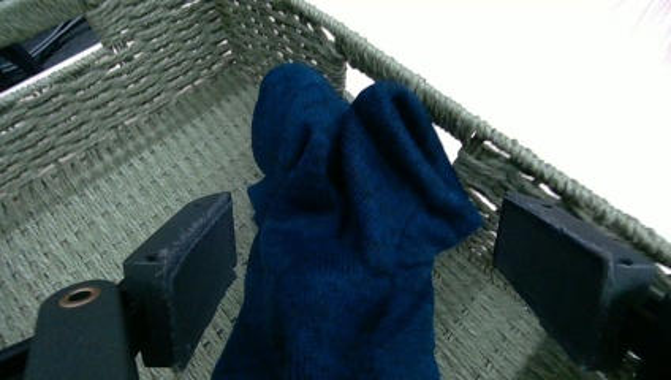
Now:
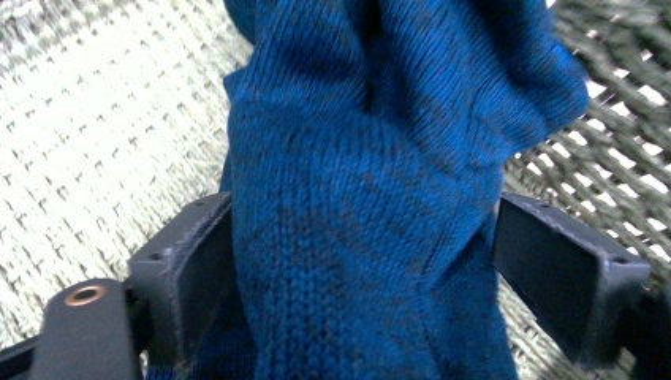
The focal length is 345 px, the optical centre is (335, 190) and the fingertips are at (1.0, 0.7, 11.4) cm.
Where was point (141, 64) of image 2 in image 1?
[185, 174]
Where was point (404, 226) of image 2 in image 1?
[354, 308]
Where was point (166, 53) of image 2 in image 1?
[205, 166]
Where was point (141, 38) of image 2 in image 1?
[187, 155]
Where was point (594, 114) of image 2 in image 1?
[490, 228]
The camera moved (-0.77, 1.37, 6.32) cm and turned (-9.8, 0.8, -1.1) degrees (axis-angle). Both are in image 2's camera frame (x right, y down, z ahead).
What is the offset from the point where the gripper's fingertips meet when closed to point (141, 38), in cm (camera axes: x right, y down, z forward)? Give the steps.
Match in image 1: (187, 155)
Lens distortion: small
Without the rotation = (187, 155) rotated by (9.8, -0.8, 1.1) degrees = (177, 90)
Parallax in y = 90 − 38 = 52 px
Pixels from centre = 90 − 190 = -100 px
Depth = (focal length × move down − pixels from centre × move ahead) / parallax = (345 × 1.37 − (-100) × 6.32) / 52 = (472.65 − (-632)) / 52 = 1104.65 / 52 = 21.2 cm
Right of the camera ≈ -12.1 cm
Down from the camera ≈ -9.4 cm
Offset = (right, down, depth) − fingertips = (-12.1, -9.4, 21.2) − (1.0, 0.7, 11.4) = (-13.1, -10.1, 9.8) cm
Between the fingers? no
